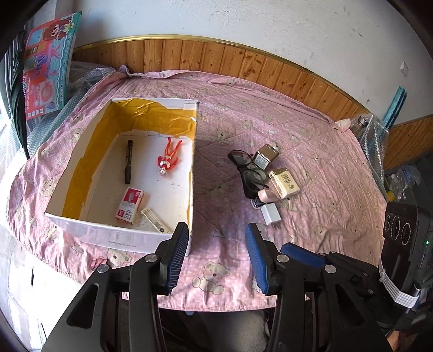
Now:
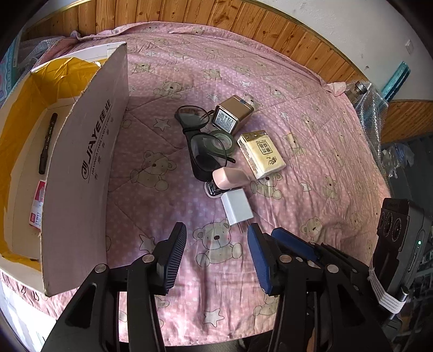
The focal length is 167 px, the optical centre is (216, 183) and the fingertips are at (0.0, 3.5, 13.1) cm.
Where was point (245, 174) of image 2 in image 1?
[275, 195]
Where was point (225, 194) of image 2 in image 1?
[263, 206]
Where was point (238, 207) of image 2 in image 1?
[272, 214]
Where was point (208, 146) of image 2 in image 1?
[251, 177]
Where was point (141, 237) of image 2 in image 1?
[215, 229]
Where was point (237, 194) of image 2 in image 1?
[271, 206]
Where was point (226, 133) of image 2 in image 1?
[261, 170]
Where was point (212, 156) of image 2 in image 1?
[254, 184]
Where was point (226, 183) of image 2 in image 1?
[266, 198]
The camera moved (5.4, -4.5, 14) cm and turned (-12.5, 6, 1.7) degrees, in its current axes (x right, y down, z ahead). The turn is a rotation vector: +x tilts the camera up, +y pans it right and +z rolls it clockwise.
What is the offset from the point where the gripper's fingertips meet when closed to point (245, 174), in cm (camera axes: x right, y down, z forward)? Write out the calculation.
In image 1: (275, 195)
Lens distortion: small
With the camera's turn undone = (275, 195) rotated by (12.5, -6, -1.7) degrees = (256, 157)
Shift in y = 157 − 174 = -17 px
Pixels from centre = 157 − 183 = -26 px
Depth = (focal length × move down − pixels from centre × move ahead) / shift = (167 × (-4.5) − (-26) × 14) / (-17) = (-751.5 − (-364)) / (-17) = -387.5 / (-17) = 22.8 cm
Right of the camera = (x − centre x) × depth / focal length = (245 − 216) × 22.8 / 167 = 4.0 cm
Down from the camera = (y − centre y) × depth / focal length = (174 − 183) × 22.8 / 167 = -1.2 cm
Offset = (right, down, depth) − fingertips = (4.0, -1.2, 22.8) − (0.0, 3.5, 13.1) = (4.0, -4.7, 9.7) cm
Would closing now pinch that exact spot? no
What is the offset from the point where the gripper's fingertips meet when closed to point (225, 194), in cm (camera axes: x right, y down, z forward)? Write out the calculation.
In image 1: (263, 206)
Lens distortion: too large to triangulate
Estimated depth ≈ 21.5 cm
Right of the camera = (x − centre x) × depth / focal length = (225 − 216) × 21.5 / 167 = 1.2 cm
Down from the camera = (y − centre y) × depth / focal length = (194 − 183) × 21.5 / 167 = 1.4 cm
Offset = (right, down, depth) − fingertips = (1.2, 1.4, 21.5) − (0.0, 3.5, 13.1) = (1.2, -2.1, 8.4) cm
Would closing now pinch that exact spot? no
